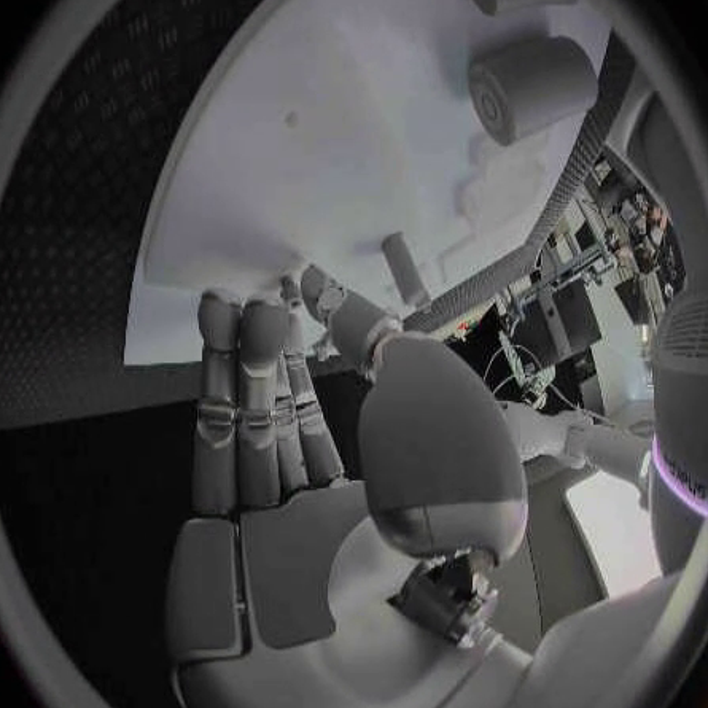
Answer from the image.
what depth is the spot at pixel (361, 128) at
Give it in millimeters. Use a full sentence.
The spot at pixel (361, 128) has a depth from the camera of 65 millimeters.

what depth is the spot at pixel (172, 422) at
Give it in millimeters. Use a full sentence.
The spot at pixel (172, 422) has a depth from the camera of 250 millimeters.

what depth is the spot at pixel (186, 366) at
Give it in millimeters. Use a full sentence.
The spot at pixel (186, 366) has a depth from the camera of 191 millimeters.

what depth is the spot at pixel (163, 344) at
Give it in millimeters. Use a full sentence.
The spot at pixel (163, 344) has a depth from the camera of 127 millimeters.

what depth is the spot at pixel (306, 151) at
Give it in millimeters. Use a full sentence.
The spot at pixel (306, 151) has a depth from the camera of 64 millimeters.

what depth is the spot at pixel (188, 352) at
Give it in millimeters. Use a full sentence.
The spot at pixel (188, 352) has a depth from the camera of 156 millimeters.

